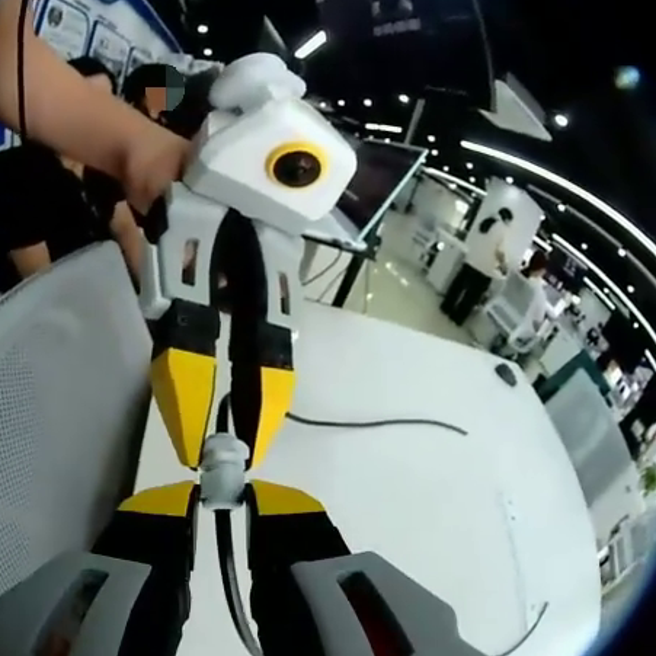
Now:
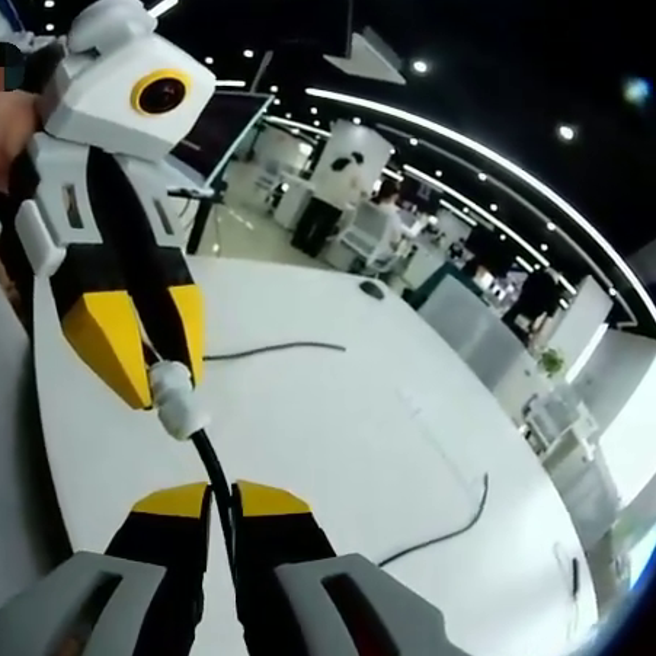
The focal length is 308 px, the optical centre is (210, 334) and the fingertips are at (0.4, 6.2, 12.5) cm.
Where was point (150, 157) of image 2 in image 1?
[285, 228]
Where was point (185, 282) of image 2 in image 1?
[281, 366]
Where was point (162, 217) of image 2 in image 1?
[283, 292]
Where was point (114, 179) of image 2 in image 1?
[244, 244]
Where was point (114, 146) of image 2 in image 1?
[249, 211]
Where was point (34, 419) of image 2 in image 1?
[140, 423]
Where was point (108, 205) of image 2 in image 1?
[228, 269]
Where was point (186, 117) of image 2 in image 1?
[323, 193]
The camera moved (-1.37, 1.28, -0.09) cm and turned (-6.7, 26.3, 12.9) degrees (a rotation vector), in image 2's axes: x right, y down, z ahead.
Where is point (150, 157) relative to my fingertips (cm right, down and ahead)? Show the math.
Match in image 1: (285, 228)
Lens distortion: too large to triangulate
Estimated depth ≈ 15.5 cm
Right of the camera ≈ -3.5 cm
Down from the camera ≈ -10.3 cm
From the fingertips = (right, down, depth) - fingertips = (-3.5, -10.3, 15.5) - (0.4, 6.2, 12.5) = (-3.9, -16.5, 3.0) cm
If I closed now, would that point be between the fingertips? no
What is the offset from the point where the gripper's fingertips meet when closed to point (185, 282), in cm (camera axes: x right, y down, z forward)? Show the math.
Match in image 1: (281, 366)
Lens distortion: too large to triangulate
Estimated depth ≈ 14.7 cm
Right of the camera = (x - centre x) × depth / focal length = (185 - 210) × 14.7 / 308 = -1.2 cm
Down from the camera = (y - centre y) × depth / focal length = (282 - 334) × 14.7 / 308 = -2.5 cm
From the fingertips = (right, down, depth) - fingertips = (-1.2, -2.5, 14.7) - (0.4, 6.2, 12.5) = (-1.6, -8.7, 2.2) cm
If I closed now, would that point be between the fingertips? no
